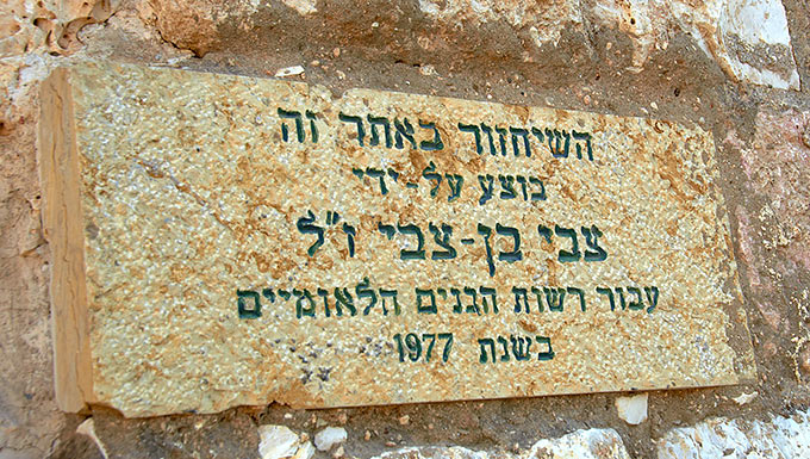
[INFO] depth to the limestone block seen at x=373, y=248: 95.6cm
[INFO] point x=536, y=218 depth (from camera): 102.1cm
[INFO] point x=78, y=36 z distance from camera: 96.2cm
[INFO] point x=455, y=265 z-depth: 98.2cm
[INFO] Euclidean point x=299, y=308–the limestone block seen at x=373, y=248: 7.7cm
[INFO] point x=299, y=308 depth from viewpoint: 92.3cm
[INFO] spatial distance point x=536, y=218 to point x=78, y=36: 39.4cm
